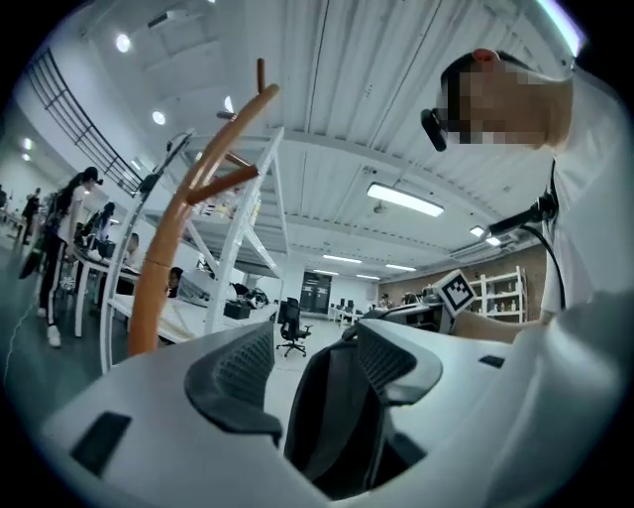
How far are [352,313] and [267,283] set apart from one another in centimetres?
326.0

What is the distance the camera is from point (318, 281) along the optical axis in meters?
5.65

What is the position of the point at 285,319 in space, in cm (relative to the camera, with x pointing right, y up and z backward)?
(-62.7, -138.5, -285.3)

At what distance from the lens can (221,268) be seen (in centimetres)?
40.9

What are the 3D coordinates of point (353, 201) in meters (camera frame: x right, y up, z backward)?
(0.672, 0.922, -2.629)

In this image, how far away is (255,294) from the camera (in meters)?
1.44

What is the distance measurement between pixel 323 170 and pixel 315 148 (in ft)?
1.88

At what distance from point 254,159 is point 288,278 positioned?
5024 millimetres

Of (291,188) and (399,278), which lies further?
(399,278)

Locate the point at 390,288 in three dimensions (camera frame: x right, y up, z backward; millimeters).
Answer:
(3071, -1503, -5728)

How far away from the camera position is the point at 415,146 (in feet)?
4.41

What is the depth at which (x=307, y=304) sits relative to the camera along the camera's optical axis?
5.38 metres

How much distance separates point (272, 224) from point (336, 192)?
4.866ft

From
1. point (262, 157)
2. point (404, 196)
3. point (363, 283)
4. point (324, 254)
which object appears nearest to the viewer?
point (262, 157)

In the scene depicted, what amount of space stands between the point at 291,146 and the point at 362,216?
2.09 metres

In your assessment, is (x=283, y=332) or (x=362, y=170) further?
(x=283, y=332)

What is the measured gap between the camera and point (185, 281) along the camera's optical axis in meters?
0.85

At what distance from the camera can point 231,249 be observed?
42.8cm

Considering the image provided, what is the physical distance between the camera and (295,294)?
17.556 feet

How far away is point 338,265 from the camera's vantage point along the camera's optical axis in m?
5.39

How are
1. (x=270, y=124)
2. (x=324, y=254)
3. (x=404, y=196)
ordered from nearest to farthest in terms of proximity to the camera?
(x=270, y=124) < (x=404, y=196) < (x=324, y=254)

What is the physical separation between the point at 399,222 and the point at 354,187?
1.52m

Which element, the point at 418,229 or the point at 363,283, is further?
the point at 363,283
